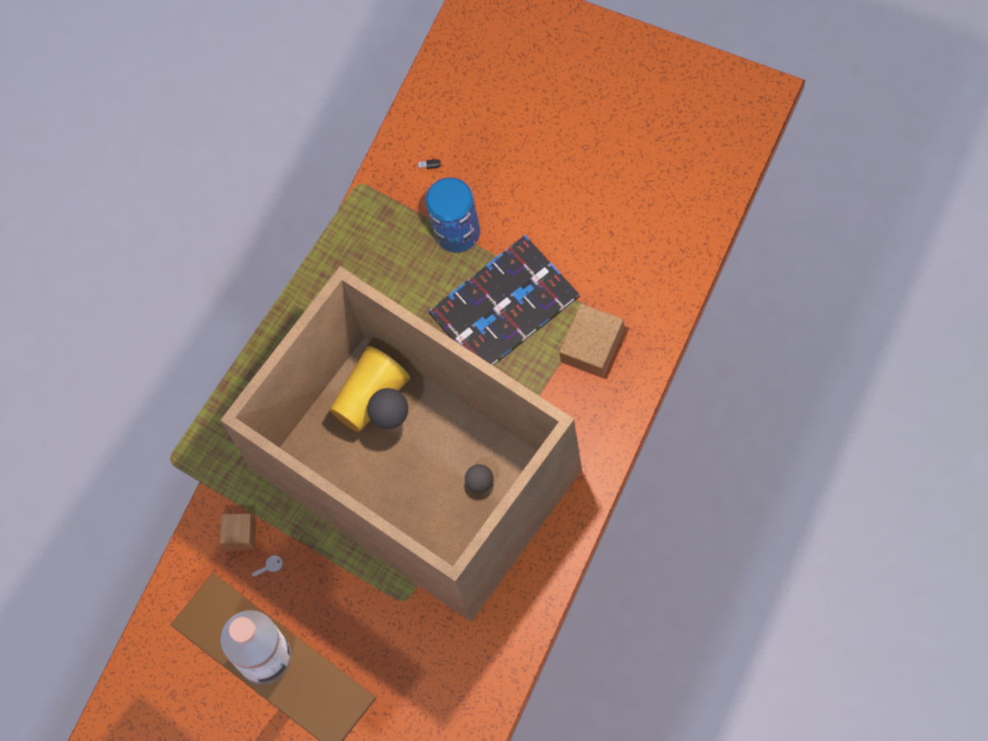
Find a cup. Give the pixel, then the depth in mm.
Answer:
[365, 384], 3095 mm

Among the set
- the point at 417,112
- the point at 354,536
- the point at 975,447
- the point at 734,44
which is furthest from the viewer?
the point at 734,44

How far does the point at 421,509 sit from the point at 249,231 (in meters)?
1.281

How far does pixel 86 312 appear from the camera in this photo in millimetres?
4216

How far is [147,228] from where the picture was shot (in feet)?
13.988

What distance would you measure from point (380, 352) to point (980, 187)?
59.58 inches

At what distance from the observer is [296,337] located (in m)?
2.968

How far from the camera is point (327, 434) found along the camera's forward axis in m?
3.149

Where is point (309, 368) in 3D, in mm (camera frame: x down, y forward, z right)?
(-3, 3074, -250)

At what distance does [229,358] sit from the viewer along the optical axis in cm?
416.0

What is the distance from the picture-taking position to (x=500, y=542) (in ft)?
9.604

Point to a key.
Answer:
(270, 566)

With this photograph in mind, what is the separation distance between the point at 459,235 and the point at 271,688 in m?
0.717

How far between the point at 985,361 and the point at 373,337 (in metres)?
1.363

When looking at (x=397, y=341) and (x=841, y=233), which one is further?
(x=841, y=233)

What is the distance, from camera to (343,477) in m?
3.125

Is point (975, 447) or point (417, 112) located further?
point (975, 447)

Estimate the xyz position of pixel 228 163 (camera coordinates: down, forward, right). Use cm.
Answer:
(-39.4, 429.6, -50.5)

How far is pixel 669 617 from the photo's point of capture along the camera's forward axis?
12.881 feet
